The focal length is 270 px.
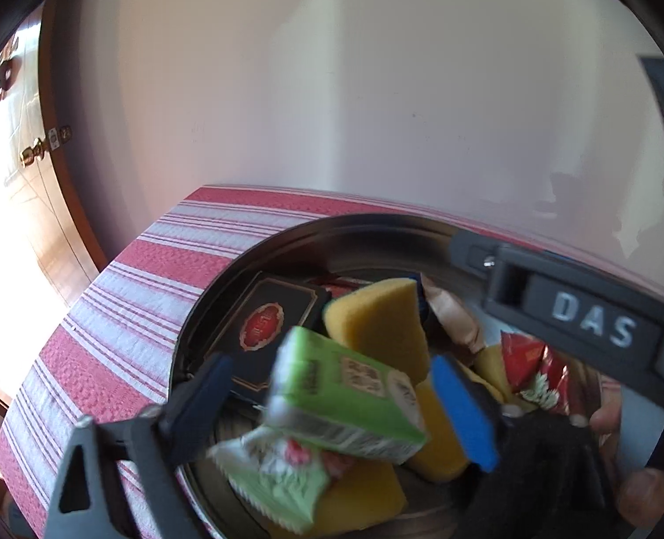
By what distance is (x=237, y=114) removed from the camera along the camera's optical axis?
0.372 meters

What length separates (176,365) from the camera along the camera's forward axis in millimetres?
124

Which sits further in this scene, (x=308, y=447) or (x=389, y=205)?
(x=389, y=205)

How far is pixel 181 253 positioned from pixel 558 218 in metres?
0.581

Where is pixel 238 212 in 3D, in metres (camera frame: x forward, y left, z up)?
(0.391, 0.142, 0.087)

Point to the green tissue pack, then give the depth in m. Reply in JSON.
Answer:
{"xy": [343, 403], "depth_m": 0.099}

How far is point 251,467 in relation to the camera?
0.092 m

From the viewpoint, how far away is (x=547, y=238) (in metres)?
0.360

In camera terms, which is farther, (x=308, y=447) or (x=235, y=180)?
(x=235, y=180)

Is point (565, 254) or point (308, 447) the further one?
point (565, 254)

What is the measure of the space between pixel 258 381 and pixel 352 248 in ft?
0.498

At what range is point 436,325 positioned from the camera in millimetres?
216

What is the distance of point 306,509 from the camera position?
7.9 cm

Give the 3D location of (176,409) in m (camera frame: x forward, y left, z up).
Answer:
(0.065, 0.048, -0.042)

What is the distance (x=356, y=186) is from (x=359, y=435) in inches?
14.64

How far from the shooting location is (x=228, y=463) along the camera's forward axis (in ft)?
0.304

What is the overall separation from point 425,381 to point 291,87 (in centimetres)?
39.9

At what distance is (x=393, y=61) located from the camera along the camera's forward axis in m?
0.276
